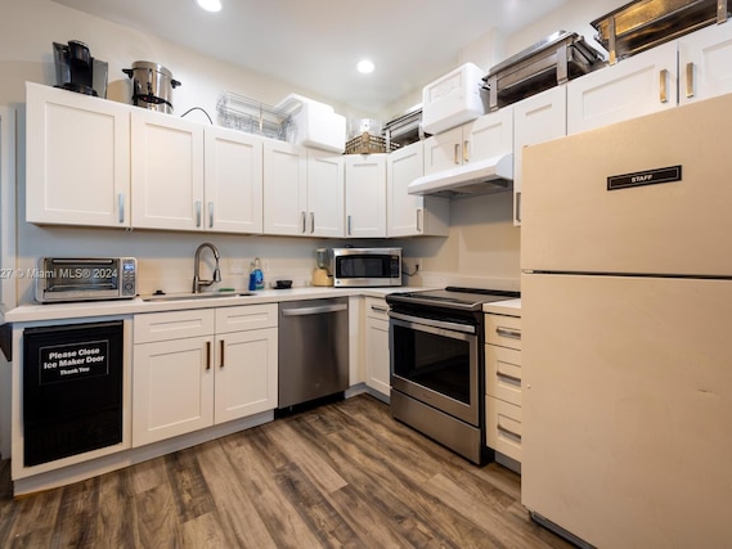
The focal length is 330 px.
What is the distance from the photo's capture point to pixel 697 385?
40.1 inches

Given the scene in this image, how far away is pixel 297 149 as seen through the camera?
9.40ft

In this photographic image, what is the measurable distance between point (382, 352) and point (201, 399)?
4.37ft

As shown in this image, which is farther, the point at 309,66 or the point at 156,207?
the point at 309,66

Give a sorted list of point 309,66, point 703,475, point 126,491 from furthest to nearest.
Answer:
point 309,66
point 126,491
point 703,475

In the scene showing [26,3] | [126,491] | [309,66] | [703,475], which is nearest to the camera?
[703,475]

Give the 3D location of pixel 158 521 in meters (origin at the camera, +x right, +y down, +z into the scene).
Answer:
(-0.94, 1.12, 1.50)

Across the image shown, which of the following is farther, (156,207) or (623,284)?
(156,207)

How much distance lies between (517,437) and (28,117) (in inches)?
127

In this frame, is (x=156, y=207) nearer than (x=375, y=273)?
Yes

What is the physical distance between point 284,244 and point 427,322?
1.65 meters

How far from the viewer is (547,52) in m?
1.92

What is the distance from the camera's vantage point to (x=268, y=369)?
2.37 meters

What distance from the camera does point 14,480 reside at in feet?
5.31

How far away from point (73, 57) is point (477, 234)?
2943mm

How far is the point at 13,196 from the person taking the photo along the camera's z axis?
2.04 m

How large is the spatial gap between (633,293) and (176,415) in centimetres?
240

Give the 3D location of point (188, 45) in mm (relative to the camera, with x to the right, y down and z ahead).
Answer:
(-1425, -1837, 2637)

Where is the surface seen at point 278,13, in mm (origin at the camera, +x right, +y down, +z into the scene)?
(-605, -1803, 2269)

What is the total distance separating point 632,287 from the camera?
1.15 meters

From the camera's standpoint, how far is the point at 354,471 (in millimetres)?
1858

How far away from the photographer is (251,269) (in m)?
2.95

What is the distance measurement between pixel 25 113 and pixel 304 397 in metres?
2.61
